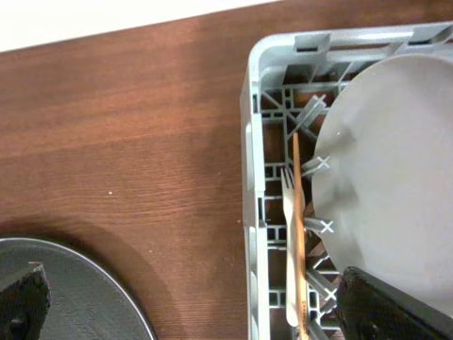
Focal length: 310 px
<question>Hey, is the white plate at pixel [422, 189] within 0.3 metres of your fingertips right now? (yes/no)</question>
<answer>Yes</answer>
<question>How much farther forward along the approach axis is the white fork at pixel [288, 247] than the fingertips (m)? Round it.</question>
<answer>~0.18 metres</answer>
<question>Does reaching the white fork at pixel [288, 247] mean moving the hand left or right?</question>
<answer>Right</answer>
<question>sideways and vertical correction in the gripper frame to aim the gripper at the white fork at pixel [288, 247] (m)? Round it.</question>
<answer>Right by 0.10 metres, then down by 0.14 metres</answer>
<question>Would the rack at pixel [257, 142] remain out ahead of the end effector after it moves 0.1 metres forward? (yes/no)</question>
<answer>Yes</answer>
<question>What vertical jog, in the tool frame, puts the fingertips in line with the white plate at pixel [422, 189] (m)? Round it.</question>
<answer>Down by 0.03 metres</answer>
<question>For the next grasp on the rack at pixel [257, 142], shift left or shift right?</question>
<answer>Right</answer>
